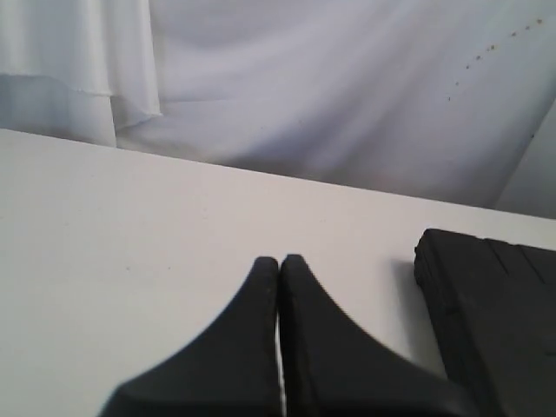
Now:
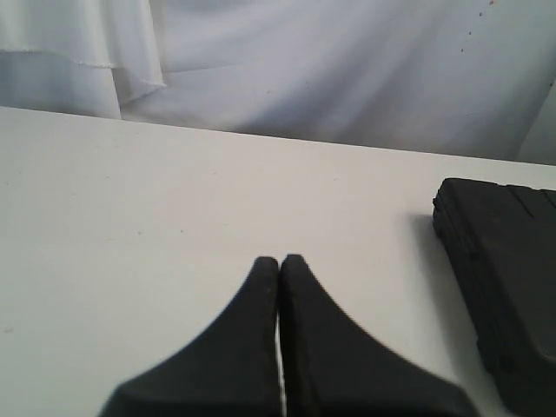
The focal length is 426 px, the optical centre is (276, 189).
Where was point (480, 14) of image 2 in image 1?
[467, 67]
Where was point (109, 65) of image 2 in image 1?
[108, 93]
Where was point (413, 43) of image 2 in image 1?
[402, 90]
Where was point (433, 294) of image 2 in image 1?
[410, 345]
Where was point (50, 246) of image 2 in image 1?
[40, 278]
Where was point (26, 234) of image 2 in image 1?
[16, 264]
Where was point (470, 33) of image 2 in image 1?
[456, 85]
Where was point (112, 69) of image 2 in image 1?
[111, 97]
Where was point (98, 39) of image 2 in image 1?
[99, 68]
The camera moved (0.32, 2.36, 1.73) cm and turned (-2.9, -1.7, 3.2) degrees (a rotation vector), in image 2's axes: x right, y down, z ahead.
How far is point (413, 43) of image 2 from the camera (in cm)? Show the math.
In image 1: (402, 90)
Lens distortion: small
With the camera's turn undone = (402, 90) rotated by (2.9, 1.7, -3.2) degrees = (411, 59)
Parallax in y = 59 - 43 = 16 px
Pixels from centre = 59 - 189 = -130 px
Depth = (focal length × move down - pixels from centre × move ahead) / parallax = (426 × 2.36 - (-130) × 1.73) / 16 = (1005.36 - (-224.9)) / 16 = 1230.26 / 16 = 76.9 cm
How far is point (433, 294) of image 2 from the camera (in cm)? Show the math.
In image 1: (410, 345)
Lens distortion: small
With the camera's turn undone = (410, 345) rotated by (2.9, 1.7, -3.2) degrees = (430, 314)
Parallax in y = 314 - 294 = 20 px
Pixels from centre = 314 - 189 = 125 px
Depth = (focal length × move down - pixels from centre × move ahead) / parallax = (426 × 2.36 - 125 × 1.73) / 20 = (1005.36 - 216.25) / 20 = 789.11 / 20 = 39.5 cm
